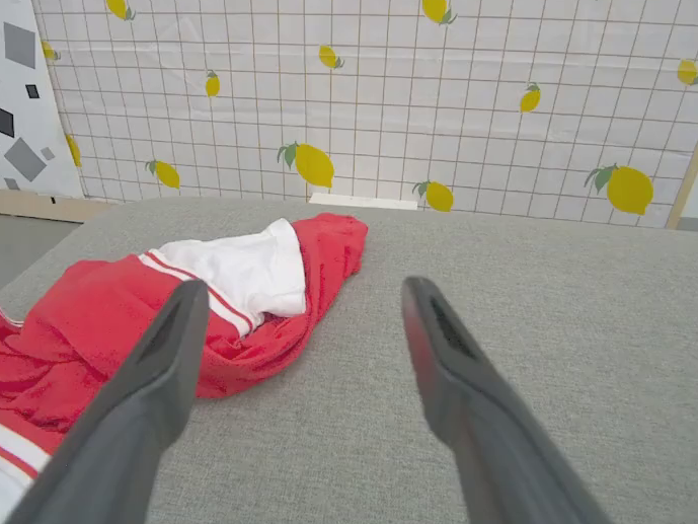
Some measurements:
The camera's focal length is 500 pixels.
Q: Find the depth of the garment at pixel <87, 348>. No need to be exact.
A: The depth is 237 millimeters.
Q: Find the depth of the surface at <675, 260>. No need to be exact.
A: The depth is 430 millimeters.
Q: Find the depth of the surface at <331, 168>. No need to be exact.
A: The depth is 1020 millimeters.
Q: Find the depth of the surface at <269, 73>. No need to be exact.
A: The depth is 933 millimeters.
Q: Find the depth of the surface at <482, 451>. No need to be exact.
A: The depth is 76 millimeters.
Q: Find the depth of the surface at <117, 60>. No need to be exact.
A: The depth is 948 millimeters.
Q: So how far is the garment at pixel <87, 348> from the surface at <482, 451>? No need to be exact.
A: Around 222 millimeters, point to point.
